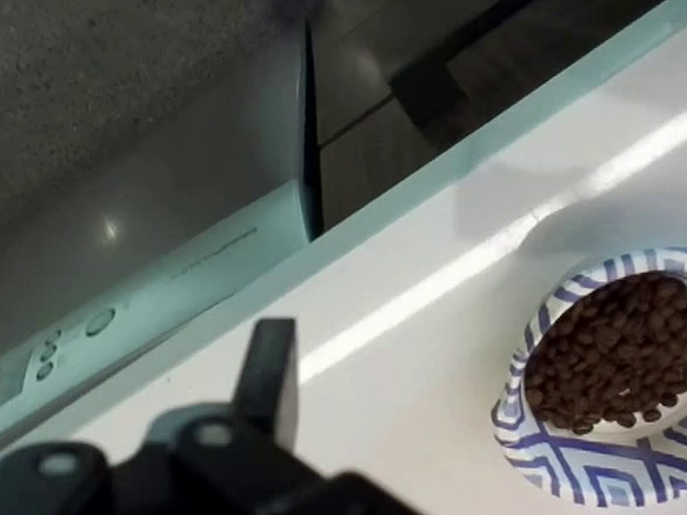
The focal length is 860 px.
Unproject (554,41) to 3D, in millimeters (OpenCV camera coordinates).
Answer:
(116, -118, 472)

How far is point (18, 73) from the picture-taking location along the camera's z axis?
3.923ft

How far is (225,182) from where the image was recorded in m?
0.679

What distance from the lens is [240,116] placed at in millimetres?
867

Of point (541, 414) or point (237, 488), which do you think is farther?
point (541, 414)

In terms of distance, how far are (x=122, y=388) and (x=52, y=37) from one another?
2.812 ft

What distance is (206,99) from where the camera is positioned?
1160 mm

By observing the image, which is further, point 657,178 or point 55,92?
point 55,92

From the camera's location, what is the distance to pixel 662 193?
409mm

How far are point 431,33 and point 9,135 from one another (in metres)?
0.880

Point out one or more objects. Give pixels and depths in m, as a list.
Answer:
- patterned bowl (619, 483): 0.449 m

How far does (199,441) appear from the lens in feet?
0.375

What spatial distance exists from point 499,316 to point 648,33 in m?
0.151

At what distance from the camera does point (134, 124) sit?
122.8cm

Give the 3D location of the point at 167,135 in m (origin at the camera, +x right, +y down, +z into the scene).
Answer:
(-0.219, -0.152, 1.084)

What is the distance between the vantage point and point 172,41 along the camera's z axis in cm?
118.8

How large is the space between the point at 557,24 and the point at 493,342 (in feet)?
0.593

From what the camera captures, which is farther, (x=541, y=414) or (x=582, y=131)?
(x=541, y=414)
